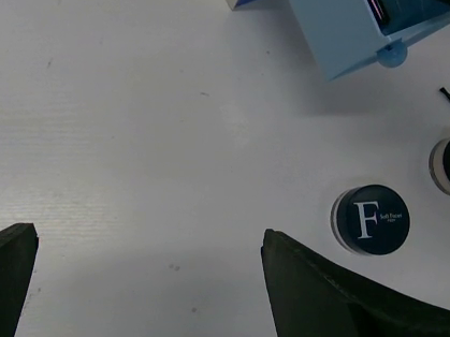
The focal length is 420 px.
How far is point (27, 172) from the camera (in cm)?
36.3
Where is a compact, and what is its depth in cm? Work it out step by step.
Location: (369, 217)
Edge pixels: (331, 220), (409, 220)
Size in the image = 409 − 331 = 78 px
True size ≈ 6.8 cm
Depth = focal length × true size ÷ size in the image = 420 × 6.8 ÷ 78 = 36.6 cm
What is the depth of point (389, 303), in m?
0.081
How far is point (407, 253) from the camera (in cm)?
40.1
